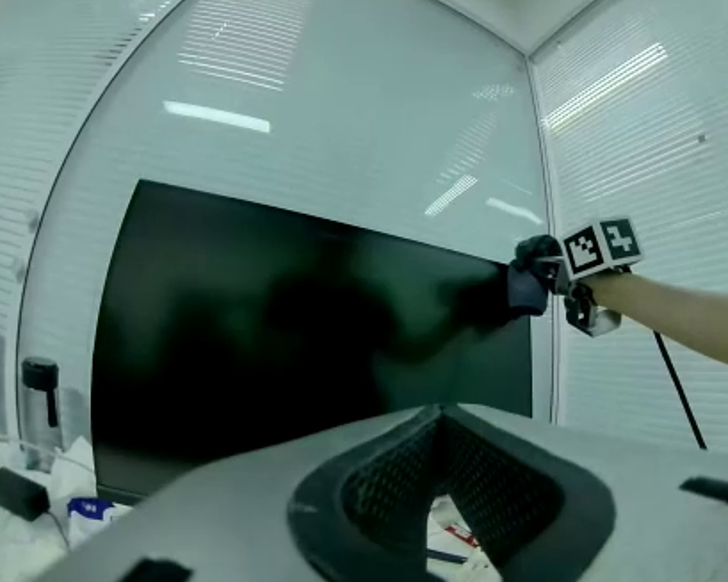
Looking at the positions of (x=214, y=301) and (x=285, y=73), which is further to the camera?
(x=285, y=73)

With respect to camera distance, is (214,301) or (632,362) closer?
(214,301)

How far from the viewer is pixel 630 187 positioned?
1.519ft

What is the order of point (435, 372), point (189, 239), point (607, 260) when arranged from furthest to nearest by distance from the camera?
point (435, 372) > point (189, 239) > point (607, 260)

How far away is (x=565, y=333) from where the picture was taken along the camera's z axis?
644 millimetres

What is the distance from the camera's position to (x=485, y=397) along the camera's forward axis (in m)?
0.371

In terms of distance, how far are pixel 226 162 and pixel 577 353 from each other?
3.213ft

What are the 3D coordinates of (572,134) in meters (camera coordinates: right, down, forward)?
(0.683, -0.545, 0.648)

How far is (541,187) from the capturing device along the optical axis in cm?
73.7

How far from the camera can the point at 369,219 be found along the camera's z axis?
56.7cm

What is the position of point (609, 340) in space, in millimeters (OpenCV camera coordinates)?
(621, 144, 507)

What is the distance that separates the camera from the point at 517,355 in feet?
1.320

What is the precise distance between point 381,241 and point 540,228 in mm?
637

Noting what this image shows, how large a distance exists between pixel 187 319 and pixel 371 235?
0.786 ft

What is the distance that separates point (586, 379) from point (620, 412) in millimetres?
129

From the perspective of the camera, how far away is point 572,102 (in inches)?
25.31

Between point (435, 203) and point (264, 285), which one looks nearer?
point (264, 285)

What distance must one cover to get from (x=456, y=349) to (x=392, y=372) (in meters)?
0.104

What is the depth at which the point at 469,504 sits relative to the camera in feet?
0.270

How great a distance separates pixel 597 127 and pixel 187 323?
3.603ft

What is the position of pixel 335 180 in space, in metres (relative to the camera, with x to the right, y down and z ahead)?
(-0.067, -0.233, 0.557)

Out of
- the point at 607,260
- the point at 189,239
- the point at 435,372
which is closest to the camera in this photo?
the point at 607,260

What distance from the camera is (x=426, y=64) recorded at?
26.43 inches
